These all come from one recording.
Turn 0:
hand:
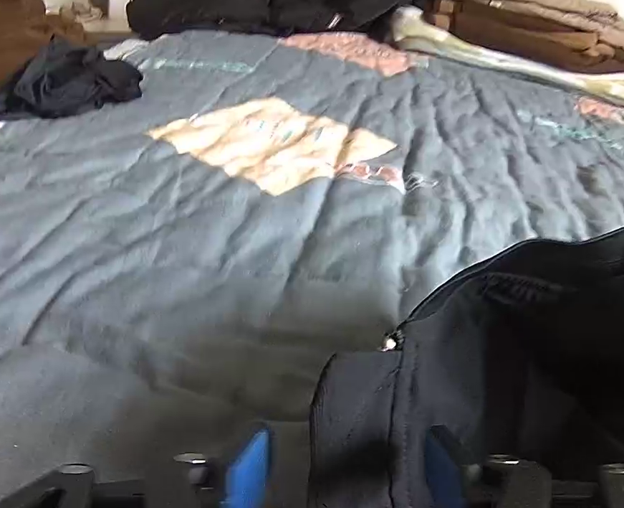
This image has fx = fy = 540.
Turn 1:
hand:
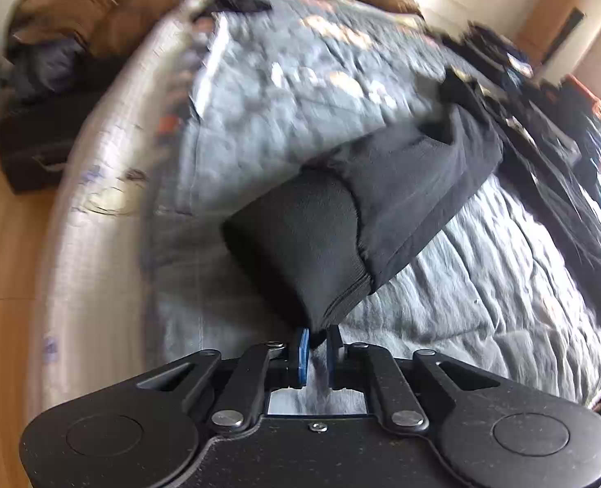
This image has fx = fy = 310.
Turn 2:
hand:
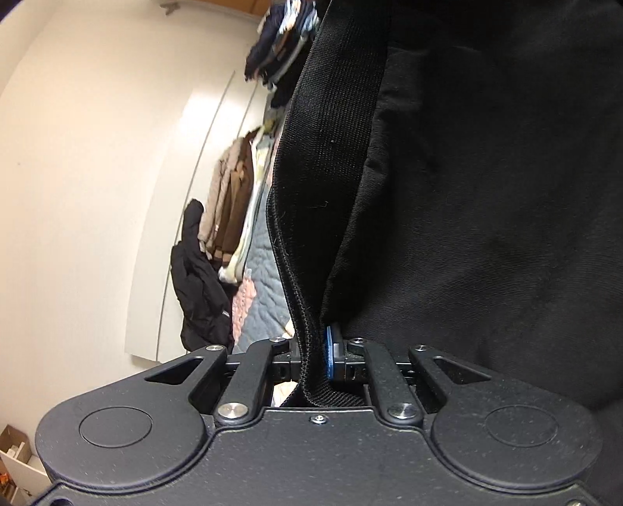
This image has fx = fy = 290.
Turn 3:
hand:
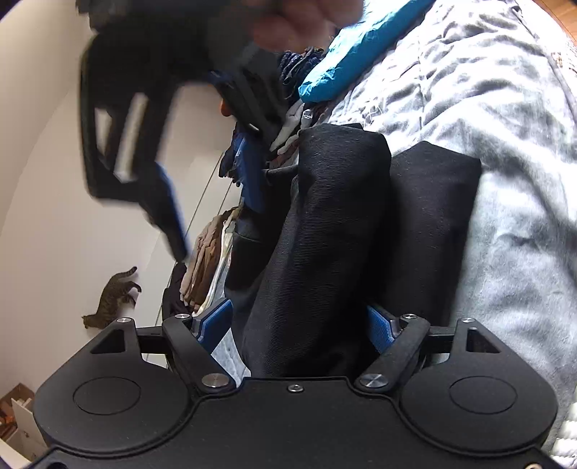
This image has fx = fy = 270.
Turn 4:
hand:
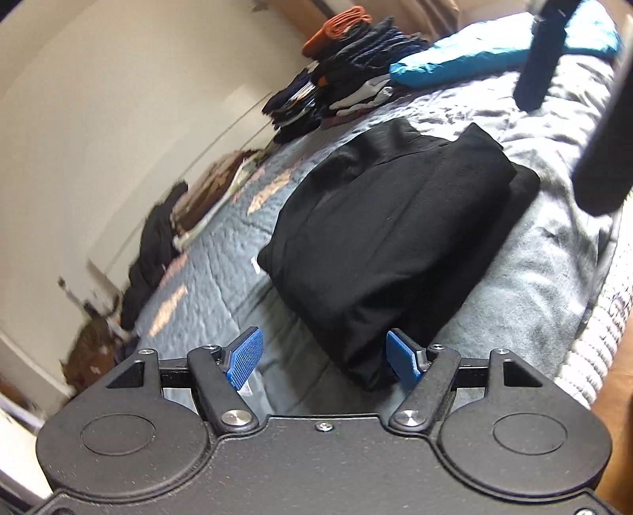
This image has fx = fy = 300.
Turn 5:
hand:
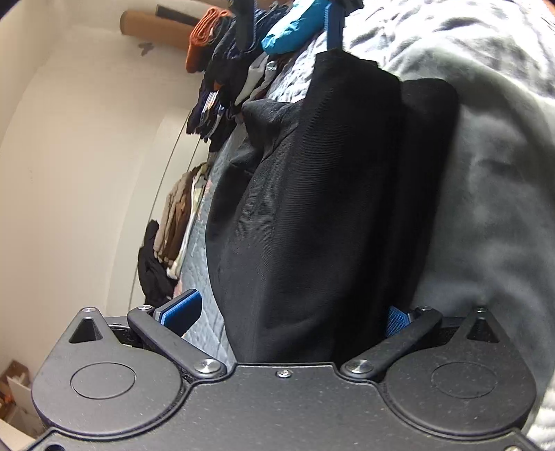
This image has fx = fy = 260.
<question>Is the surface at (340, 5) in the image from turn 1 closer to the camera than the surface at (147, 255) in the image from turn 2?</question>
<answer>Yes.</answer>
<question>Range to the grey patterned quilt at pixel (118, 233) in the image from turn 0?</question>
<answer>Roughly 12.0 inches.</answer>
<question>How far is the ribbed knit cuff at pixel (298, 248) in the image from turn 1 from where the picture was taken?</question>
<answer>Roughly 6.4 inches.</answer>
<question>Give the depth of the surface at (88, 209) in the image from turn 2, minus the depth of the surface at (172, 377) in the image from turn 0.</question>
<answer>37.0 inches.</answer>
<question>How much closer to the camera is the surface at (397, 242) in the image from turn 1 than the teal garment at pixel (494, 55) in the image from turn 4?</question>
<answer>6.9 inches.</answer>
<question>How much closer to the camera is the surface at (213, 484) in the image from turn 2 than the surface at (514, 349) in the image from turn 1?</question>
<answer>6.8 inches.</answer>
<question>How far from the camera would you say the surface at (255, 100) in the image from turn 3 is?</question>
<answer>Roughly 6.5 inches.</answer>
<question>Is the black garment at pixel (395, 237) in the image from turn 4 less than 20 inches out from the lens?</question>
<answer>Yes.</answer>
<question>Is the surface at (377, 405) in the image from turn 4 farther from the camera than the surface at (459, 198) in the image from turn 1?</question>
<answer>No.</answer>
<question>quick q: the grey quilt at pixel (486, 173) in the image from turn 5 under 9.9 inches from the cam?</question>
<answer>Yes.</answer>
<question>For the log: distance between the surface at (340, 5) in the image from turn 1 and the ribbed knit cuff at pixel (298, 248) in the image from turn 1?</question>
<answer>Roughly 50.8 inches.</answer>
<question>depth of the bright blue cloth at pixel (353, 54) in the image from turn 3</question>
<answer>Roughly 16.5 inches.</answer>
